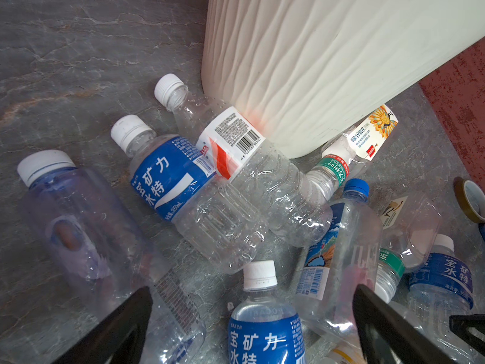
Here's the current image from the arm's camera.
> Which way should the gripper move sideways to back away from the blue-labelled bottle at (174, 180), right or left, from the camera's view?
right
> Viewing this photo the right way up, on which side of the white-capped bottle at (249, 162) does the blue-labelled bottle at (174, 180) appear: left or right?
left
